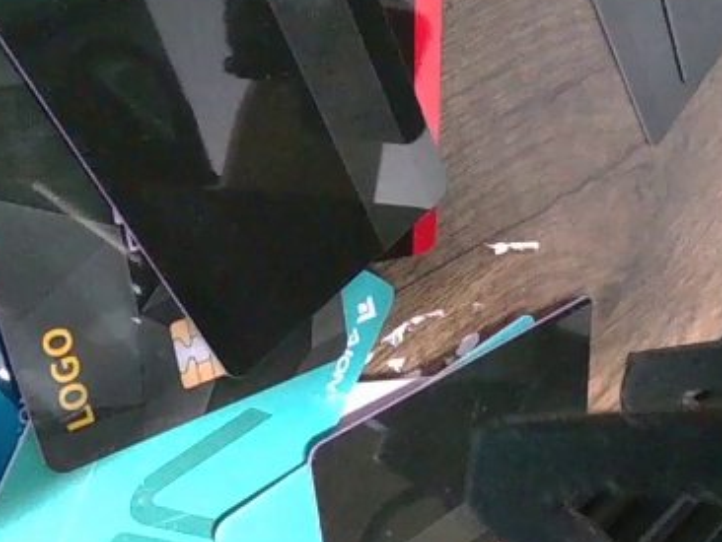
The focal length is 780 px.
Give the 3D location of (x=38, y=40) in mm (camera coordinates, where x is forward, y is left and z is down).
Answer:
(95, 39, -28)

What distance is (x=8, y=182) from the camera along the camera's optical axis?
0.097 meters

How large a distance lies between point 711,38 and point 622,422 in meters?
0.131

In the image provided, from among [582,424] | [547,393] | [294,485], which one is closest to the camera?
[582,424]

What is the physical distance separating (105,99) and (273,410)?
58mm

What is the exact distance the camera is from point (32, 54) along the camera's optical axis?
95mm

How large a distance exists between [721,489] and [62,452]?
0.088 metres

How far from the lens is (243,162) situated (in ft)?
0.381

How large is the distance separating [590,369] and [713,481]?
0.344 ft

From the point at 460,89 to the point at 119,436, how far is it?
3.42 inches

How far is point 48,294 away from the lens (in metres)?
0.102

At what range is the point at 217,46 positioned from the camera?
0.111m

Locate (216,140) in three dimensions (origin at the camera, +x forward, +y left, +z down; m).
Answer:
(0.113, 0.021, -0.018)

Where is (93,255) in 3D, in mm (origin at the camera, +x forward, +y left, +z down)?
(105, 37, -2)

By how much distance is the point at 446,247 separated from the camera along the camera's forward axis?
0.154m

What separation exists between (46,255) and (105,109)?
0.068 feet

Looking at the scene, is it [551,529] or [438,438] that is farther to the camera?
[438,438]

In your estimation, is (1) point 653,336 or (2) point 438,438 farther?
(1) point 653,336

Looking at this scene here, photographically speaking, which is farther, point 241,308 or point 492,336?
point 492,336

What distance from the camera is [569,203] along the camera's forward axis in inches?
6.92

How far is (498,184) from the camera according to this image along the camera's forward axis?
0.159m

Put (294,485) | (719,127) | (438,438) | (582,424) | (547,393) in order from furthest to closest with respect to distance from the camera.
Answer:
(719,127) → (547,393) → (438,438) → (294,485) → (582,424)

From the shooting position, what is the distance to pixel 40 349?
10.3 cm
